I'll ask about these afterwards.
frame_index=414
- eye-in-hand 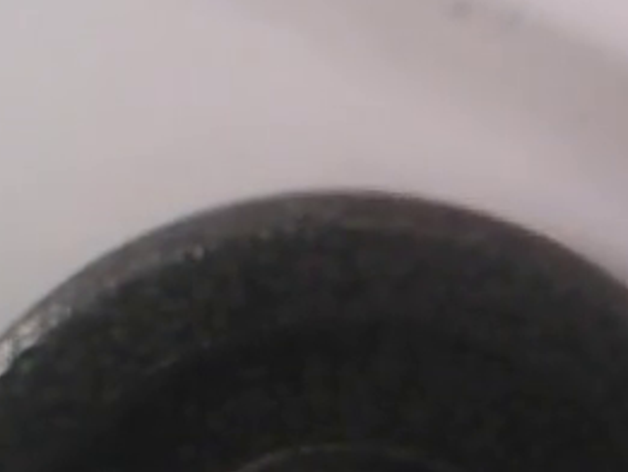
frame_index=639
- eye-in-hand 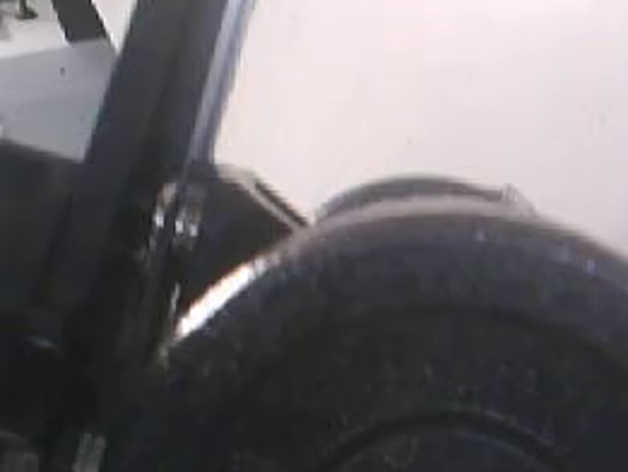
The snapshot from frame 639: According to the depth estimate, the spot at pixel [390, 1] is 18 in from the camera.
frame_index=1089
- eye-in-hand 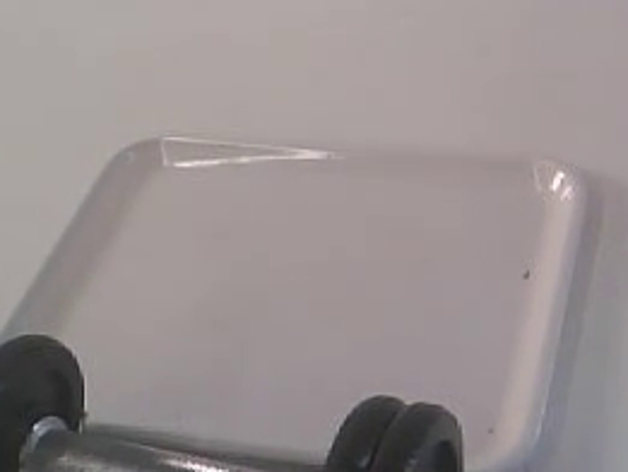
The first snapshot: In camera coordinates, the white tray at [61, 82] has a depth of 5 in.
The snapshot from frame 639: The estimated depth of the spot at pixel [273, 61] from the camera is 22 in.
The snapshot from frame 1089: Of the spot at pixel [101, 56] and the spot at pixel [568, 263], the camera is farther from the spot at pixel [101, 56].
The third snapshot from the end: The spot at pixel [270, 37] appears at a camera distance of 5 in.
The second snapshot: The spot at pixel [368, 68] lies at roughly 19 in from the camera.
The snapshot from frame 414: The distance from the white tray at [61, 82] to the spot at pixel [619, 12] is 2 in.
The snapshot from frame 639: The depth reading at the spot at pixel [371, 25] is 19 in.
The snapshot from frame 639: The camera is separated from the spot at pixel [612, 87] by 13 in.
